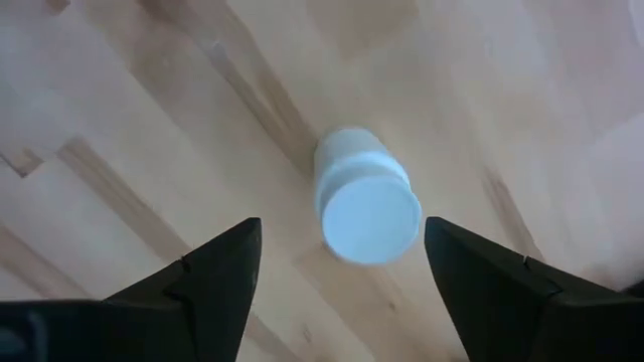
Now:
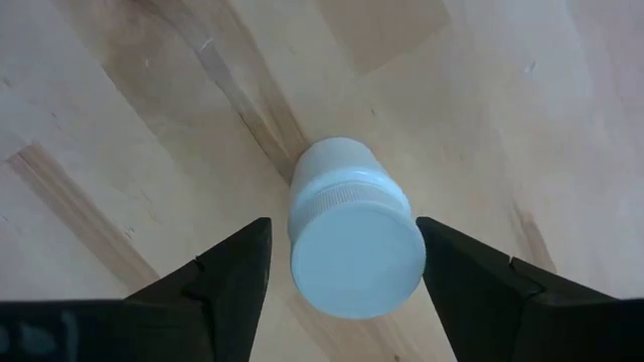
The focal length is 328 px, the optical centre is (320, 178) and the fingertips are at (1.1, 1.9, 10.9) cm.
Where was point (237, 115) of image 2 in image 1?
[245, 105]
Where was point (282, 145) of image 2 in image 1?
[286, 130]
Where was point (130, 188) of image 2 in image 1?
[158, 171]
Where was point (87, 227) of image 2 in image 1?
[124, 206]
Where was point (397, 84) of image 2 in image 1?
[379, 71]
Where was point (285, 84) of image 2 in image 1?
[283, 77]
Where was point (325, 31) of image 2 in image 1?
[314, 29]
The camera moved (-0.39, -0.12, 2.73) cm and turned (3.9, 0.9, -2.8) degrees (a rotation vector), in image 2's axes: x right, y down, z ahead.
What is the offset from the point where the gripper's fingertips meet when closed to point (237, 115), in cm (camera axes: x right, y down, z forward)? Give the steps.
In image 1: (245, 105)
Lens distortion: small
Corrected for the turn = (245, 105) rotated by (-3.9, -0.9, 2.8) degrees = (244, 124)
Shift in y = 124 - 115 = 9 px, too small to triangulate
Depth by eye ≈ 14.2 cm
Right of the camera = (x - centre x) · depth / focal length = (237 - 320) · 14.2 / 328 = -3.6 cm
Down from the camera = (y - centre y) · depth / focal length = (115 - 178) · 14.2 / 328 = -2.7 cm
From the fingertips = (right, down, depth) - fingertips = (-3.6, -2.7, 14.2) - (1.1, 1.9, 10.9) = (-4.7, -4.6, 3.3) cm
Would closing now pinch that exact spot? no
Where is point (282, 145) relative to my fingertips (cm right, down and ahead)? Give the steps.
In image 1: (286, 130)
Lens distortion: small
Corrected for the turn = (286, 130) rotated by (-3.9, -0.9, 2.8) degrees = (283, 151)
Shift in y = 151 - 145 = 6 px, too small to triangulate
Depth by eye ≈ 14.7 cm
Right of the camera = (x - centre x) · depth / focal length = (282 - 320) · 14.7 / 328 = -1.7 cm
Down from the camera = (y - centre y) · depth / focal length = (145 - 178) · 14.7 / 328 = -1.5 cm
From the fingertips = (right, down, depth) - fingertips = (-1.7, -1.5, 14.7) - (1.1, 1.9, 10.9) = (-2.8, -3.4, 3.8) cm
Would closing now pinch that exact spot? no
